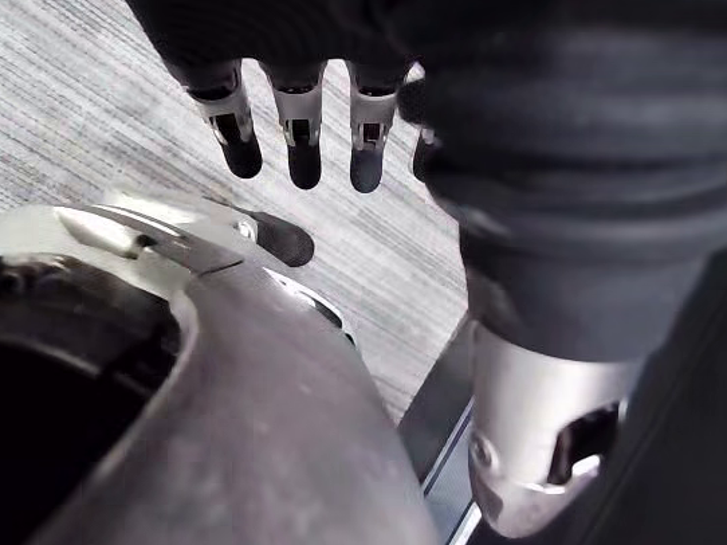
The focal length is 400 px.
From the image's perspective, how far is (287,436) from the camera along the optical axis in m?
0.079

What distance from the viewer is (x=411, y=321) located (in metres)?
0.678

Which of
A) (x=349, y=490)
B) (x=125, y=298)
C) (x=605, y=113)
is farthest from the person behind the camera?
(x=125, y=298)

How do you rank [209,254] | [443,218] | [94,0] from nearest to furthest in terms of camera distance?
[209,254] → [94,0] → [443,218]

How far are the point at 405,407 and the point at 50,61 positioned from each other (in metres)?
0.693

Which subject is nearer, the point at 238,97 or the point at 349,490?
the point at 349,490

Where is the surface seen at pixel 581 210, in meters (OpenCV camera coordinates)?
(0.030, -0.009, 0.057)

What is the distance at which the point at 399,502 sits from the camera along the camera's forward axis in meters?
0.085

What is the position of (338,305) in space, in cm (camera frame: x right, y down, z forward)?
(-3.9, 5.2, 63.5)

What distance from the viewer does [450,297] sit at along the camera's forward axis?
698 mm

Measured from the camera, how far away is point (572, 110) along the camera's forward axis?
5.0 cm

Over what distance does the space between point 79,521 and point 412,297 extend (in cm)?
63.3

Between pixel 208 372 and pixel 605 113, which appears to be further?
pixel 208 372

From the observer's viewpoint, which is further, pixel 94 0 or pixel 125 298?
pixel 94 0

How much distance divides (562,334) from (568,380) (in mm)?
11

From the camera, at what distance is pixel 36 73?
48.1 cm

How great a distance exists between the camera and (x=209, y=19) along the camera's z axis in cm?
8.0

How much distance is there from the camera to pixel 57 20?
1.583 ft

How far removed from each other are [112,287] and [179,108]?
0.505 m

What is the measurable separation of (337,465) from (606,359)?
5.3 cm

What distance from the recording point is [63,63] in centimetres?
48.9

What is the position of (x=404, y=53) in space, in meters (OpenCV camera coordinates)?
(0.006, -0.034, 0.065)

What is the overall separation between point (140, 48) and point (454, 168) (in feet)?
1.965
